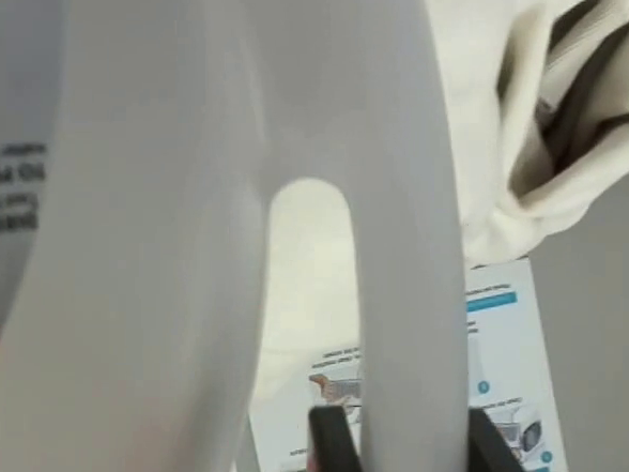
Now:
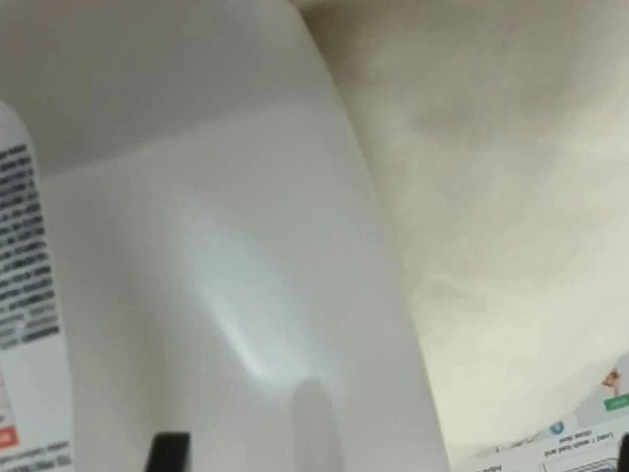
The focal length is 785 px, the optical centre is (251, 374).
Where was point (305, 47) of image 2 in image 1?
out of view
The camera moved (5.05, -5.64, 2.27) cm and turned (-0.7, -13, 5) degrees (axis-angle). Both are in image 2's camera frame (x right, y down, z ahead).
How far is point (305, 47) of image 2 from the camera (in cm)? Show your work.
Same point in image 1: out of view, so can't triangulate
Depth ≈ 19.6 cm
